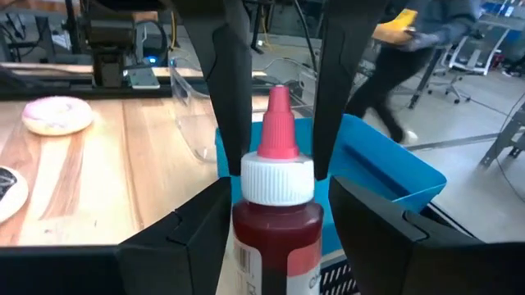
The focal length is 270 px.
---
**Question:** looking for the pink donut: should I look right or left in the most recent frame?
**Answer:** left

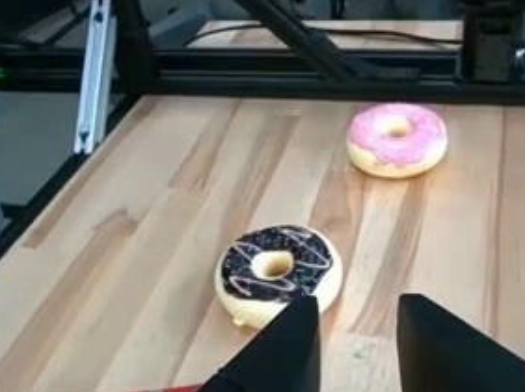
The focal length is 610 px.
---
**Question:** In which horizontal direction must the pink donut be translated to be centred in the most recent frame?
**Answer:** left

